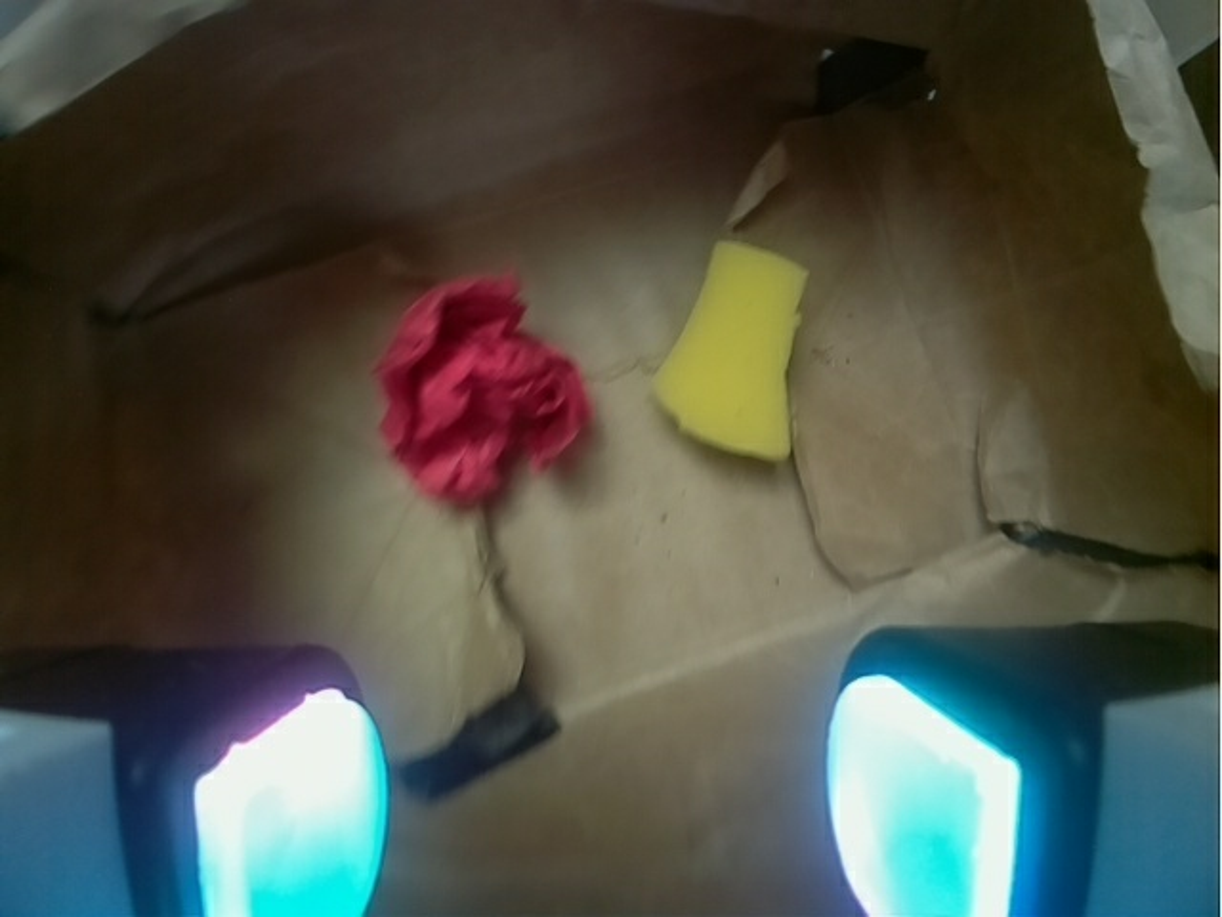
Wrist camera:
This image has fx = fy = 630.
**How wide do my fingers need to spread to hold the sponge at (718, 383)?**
Somewhere near 3.1 cm.

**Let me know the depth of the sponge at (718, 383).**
Estimated at 17.7 cm.

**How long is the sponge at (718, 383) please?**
5.6 cm.

